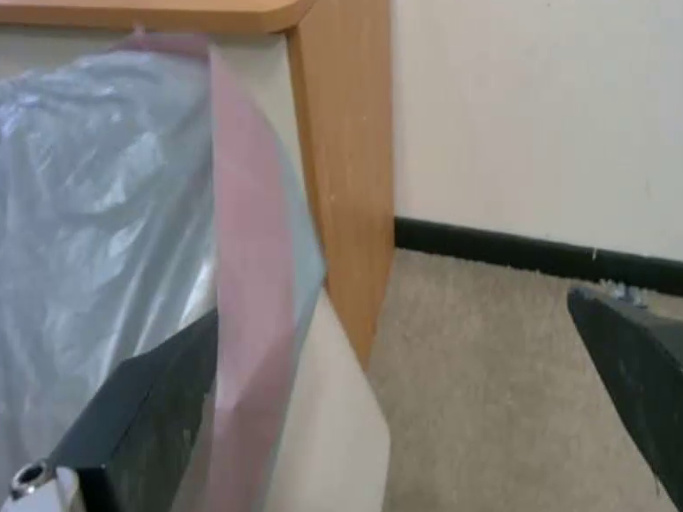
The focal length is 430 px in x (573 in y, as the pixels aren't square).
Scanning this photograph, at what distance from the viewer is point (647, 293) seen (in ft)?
2.286

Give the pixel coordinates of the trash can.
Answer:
(327, 442)

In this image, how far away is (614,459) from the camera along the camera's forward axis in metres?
0.541

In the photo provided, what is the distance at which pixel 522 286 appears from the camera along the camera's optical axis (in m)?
0.732

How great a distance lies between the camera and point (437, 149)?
738 millimetres

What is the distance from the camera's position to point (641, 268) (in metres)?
0.699

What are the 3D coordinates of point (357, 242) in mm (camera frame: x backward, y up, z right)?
(-594, 14, 23)

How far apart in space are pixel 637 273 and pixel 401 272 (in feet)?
1.318

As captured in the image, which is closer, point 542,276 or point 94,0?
point 94,0

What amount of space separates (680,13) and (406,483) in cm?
58.3

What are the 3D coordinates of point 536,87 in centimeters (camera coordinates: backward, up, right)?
(-63.7, 19.1, 29.5)

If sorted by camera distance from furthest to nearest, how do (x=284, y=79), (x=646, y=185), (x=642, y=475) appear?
1. (x=646, y=185)
2. (x=642, y=475)
3. (x=284, y=79)

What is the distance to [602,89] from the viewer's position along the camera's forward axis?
2.002ft

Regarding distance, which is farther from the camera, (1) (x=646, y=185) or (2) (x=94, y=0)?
(1) (x=646, y=185)

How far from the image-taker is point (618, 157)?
0.650 metres

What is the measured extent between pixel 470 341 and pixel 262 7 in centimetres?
49.3

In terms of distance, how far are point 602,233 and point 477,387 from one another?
320 millimetres

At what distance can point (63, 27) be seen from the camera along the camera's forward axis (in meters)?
0.396
